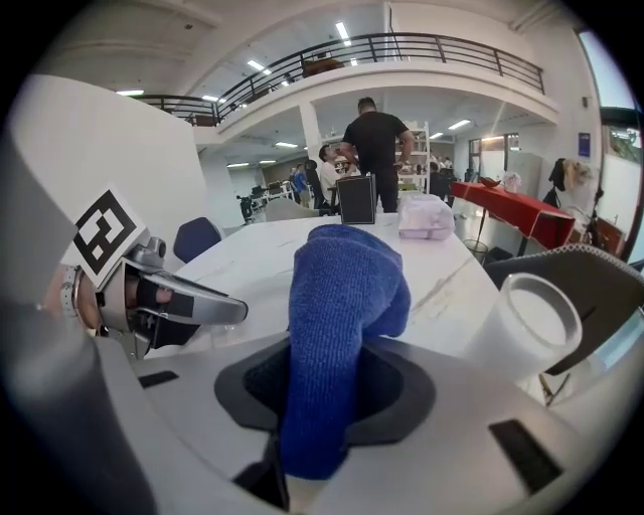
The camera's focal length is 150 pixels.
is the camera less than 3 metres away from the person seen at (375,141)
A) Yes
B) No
A
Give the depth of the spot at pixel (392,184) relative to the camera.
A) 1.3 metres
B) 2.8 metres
A
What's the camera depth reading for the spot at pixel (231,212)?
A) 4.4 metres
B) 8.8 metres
A
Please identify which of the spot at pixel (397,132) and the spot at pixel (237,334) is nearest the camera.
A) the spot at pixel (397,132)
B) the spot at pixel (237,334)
B
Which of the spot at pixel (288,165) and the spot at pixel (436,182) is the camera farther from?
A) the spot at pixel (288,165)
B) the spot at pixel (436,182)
A
